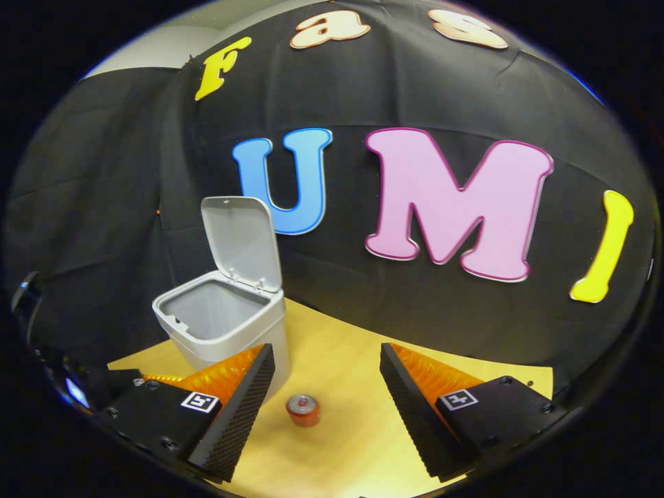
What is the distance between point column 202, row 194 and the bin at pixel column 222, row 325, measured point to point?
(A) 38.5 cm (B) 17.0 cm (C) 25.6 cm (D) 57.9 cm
D

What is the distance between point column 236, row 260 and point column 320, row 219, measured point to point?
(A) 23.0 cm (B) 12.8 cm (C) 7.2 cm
A

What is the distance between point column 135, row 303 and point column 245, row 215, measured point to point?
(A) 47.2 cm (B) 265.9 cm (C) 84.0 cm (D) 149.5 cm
C

